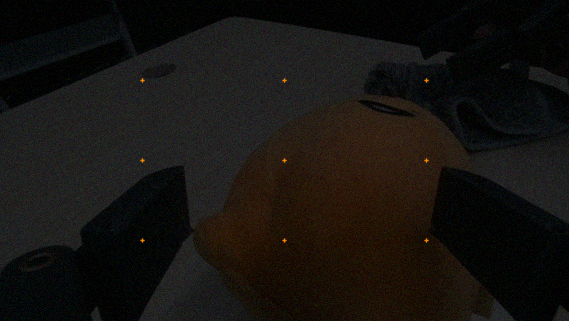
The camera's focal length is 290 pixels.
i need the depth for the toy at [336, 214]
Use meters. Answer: 0.092 meters
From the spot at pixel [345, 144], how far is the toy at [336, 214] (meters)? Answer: 0.023 meters
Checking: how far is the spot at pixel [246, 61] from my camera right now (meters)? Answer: 0.435 meters
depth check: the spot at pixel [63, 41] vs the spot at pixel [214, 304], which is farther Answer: the spot at pixel [63, 41]
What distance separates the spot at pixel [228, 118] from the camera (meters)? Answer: 0.325 meters
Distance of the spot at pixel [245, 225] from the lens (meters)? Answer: 0.103 meters
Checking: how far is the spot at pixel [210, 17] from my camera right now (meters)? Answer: 1.323 meters
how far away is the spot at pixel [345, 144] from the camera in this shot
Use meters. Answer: 0.097 meters
